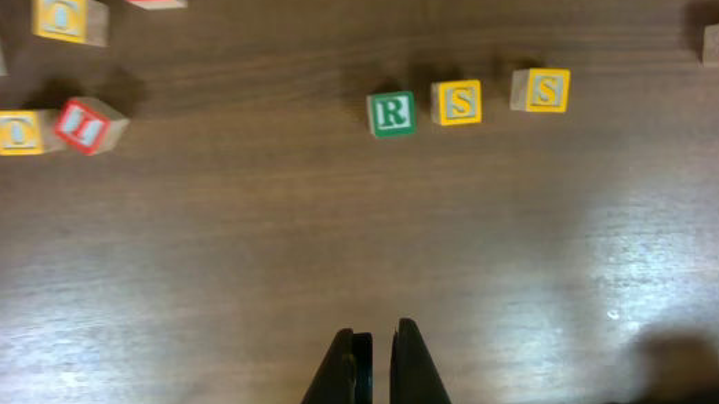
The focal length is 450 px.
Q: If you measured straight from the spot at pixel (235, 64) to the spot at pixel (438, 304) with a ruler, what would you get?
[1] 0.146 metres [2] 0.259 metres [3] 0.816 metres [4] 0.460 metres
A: 2
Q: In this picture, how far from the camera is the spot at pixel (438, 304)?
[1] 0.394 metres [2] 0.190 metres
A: 1
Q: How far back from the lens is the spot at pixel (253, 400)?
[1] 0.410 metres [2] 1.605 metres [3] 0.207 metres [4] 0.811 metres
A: 1
